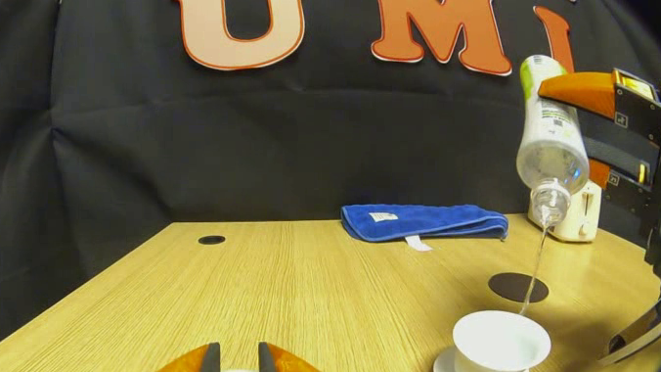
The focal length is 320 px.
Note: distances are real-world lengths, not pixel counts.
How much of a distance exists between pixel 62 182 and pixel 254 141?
1.567ft

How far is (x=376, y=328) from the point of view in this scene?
1.016 feet

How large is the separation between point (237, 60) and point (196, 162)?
0.274 m

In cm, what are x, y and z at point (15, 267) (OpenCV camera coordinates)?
(-59.2, 16.8, 35.0)

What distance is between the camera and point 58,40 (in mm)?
473

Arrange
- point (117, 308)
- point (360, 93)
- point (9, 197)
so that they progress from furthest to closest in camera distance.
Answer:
1. point (360, 93)
2. point (9, 197)
3. point (117, 308)

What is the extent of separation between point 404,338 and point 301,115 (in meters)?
0.526

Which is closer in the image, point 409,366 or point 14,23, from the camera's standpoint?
point 409,366

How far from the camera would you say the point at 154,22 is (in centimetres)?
54.5

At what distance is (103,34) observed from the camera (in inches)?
20.23

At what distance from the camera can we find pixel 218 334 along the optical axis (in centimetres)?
27.3

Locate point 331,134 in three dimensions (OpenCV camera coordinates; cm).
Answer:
(0.7, -12.6, 67.9)

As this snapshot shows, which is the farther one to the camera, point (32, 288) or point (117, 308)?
point (32, 288)

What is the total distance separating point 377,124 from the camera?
0.688 metres

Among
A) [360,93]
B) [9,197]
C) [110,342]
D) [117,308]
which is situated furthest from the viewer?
[360,93]

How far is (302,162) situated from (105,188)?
1.527ft

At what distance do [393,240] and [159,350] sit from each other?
496 mm

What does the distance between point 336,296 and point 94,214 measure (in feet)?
1.987

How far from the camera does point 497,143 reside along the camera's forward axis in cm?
70.3

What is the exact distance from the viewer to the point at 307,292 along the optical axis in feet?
1.296

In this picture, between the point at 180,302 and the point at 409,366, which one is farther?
the point at 180,302

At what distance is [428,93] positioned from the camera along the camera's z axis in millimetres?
680

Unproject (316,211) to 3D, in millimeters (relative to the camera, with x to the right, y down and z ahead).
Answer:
(-32, 67, 718)
